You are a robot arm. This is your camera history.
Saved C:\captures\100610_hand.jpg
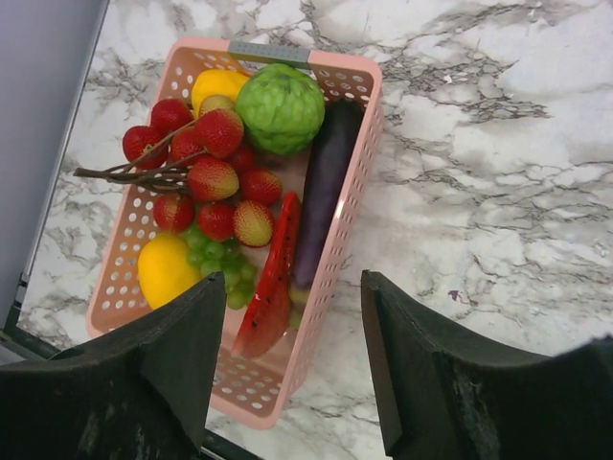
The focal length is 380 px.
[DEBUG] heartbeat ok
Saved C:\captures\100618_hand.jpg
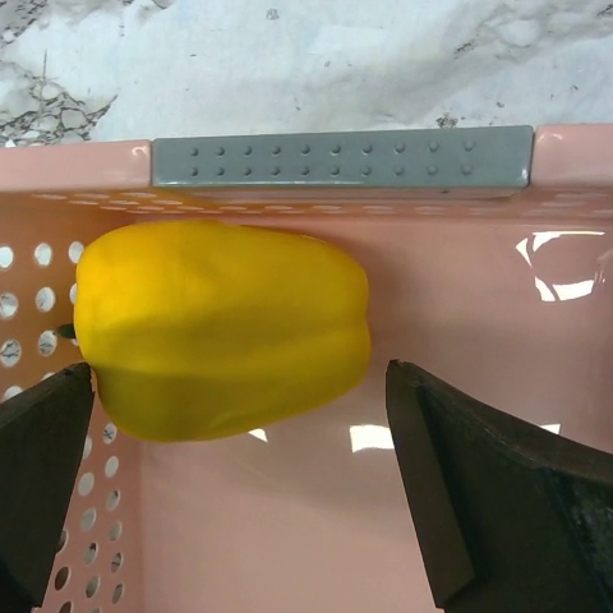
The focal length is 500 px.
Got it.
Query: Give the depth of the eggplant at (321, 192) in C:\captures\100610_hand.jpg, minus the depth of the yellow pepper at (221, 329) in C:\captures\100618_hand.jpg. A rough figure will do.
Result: 18 centimetres
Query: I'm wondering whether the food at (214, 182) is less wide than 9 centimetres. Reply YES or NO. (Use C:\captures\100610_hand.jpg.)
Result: YES
